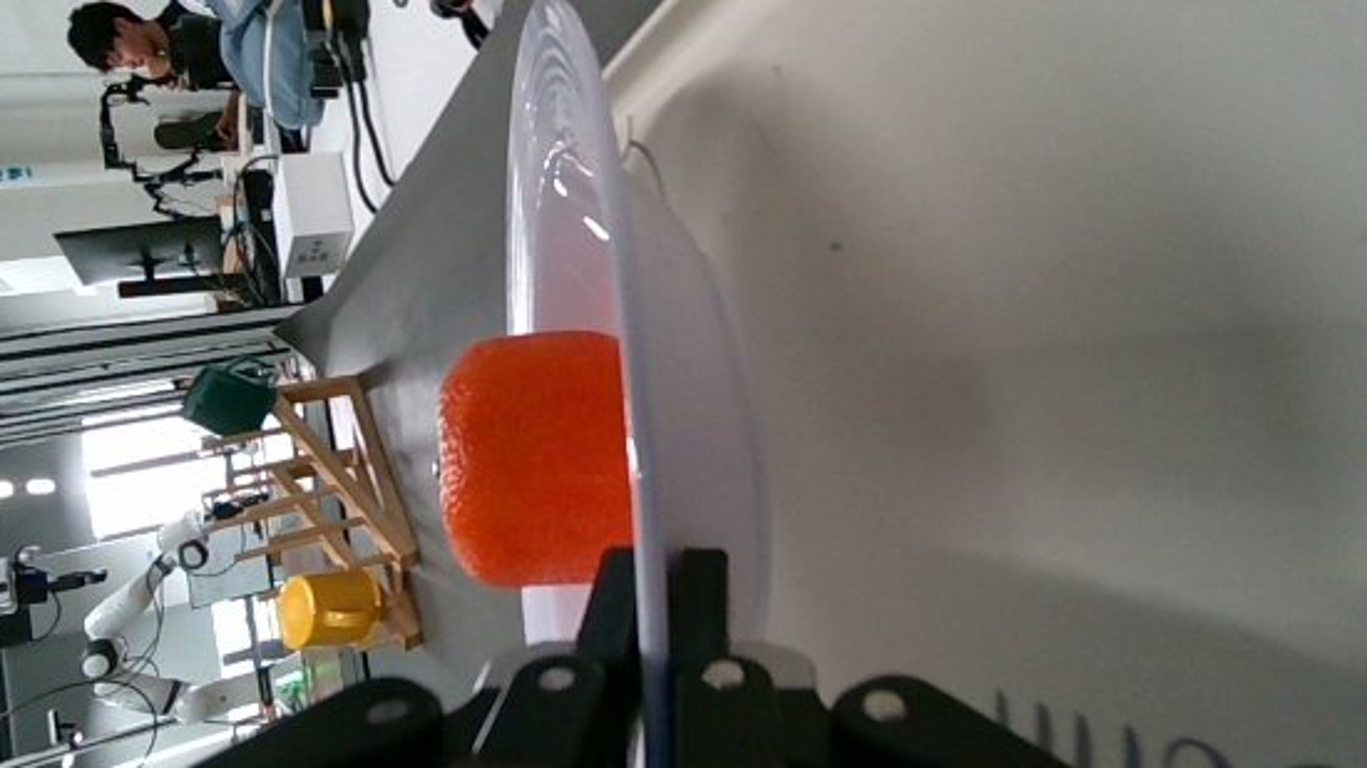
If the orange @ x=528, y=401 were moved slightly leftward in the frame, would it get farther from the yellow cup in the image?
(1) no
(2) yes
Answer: 1
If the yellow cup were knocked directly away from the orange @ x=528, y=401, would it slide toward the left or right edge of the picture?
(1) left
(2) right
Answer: 1
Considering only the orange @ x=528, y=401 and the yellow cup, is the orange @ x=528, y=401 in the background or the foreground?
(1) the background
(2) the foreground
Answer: 2
